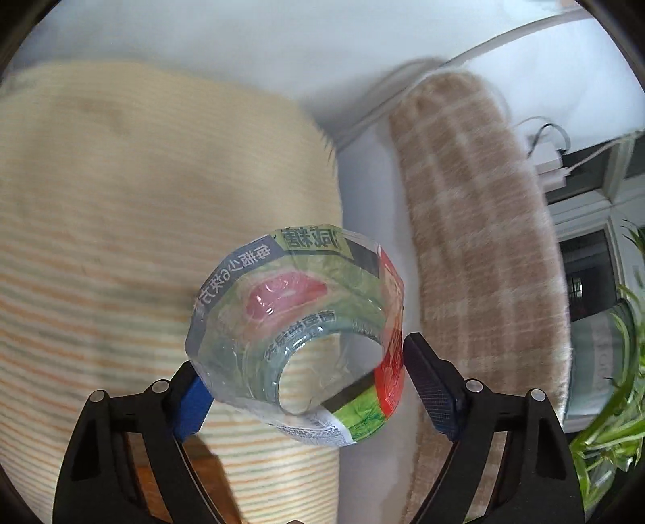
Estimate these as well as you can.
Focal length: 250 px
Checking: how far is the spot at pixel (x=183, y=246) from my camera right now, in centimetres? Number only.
15.7
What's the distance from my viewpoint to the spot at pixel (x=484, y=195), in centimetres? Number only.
16.7
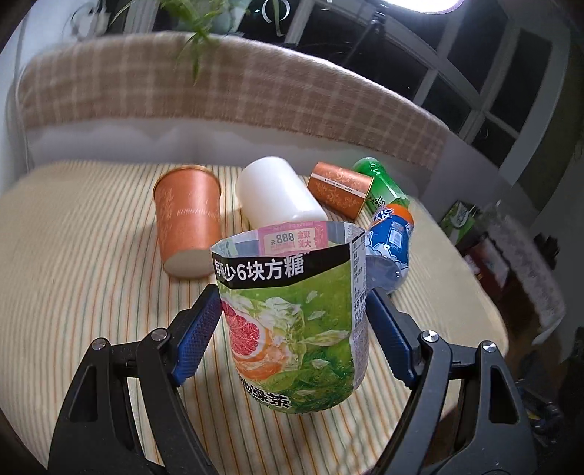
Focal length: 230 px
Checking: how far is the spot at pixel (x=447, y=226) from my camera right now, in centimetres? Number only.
71.1
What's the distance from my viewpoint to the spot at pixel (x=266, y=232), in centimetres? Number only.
11.9
